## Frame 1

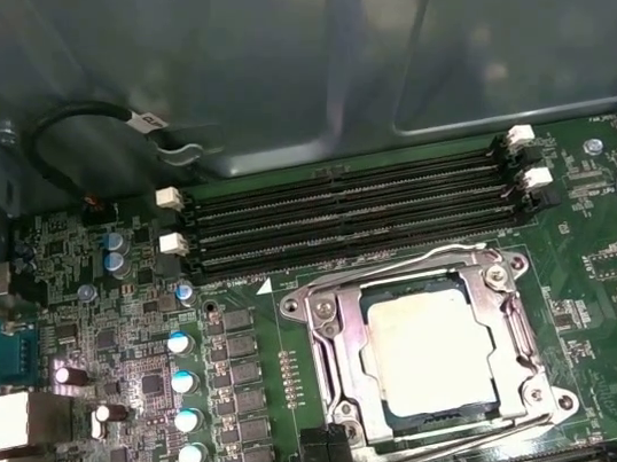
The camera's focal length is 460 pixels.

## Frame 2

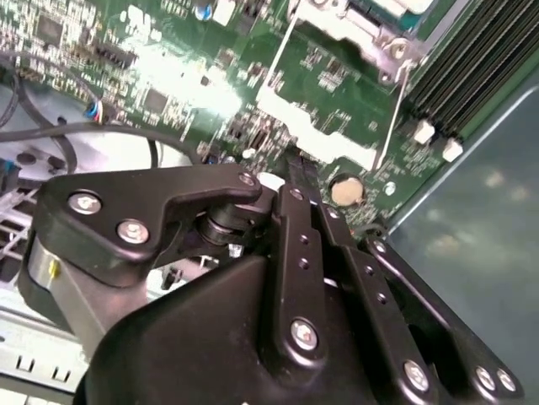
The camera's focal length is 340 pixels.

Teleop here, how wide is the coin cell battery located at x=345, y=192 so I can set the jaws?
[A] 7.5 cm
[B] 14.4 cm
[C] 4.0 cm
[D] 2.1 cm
[D]

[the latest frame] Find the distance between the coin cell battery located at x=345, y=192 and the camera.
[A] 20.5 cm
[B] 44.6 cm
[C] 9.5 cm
[A]

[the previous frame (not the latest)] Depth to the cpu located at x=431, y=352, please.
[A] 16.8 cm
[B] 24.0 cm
[A]

